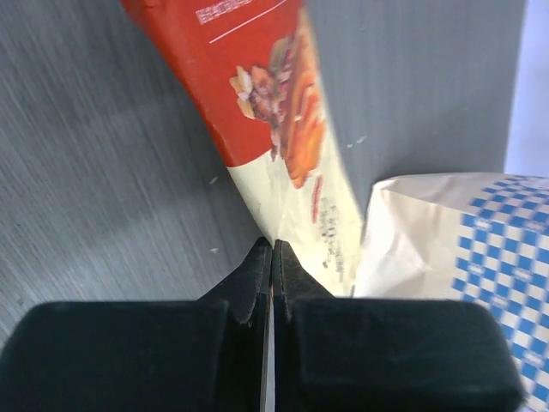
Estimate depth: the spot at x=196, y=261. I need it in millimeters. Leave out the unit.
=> 259
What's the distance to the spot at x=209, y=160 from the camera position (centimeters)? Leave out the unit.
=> 24.2
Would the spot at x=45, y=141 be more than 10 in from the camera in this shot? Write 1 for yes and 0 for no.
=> 0
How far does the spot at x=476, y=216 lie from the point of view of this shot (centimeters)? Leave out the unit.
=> 28.6
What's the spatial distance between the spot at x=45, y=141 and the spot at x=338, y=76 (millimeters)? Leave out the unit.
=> 229
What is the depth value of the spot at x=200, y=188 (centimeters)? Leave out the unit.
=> 24.3
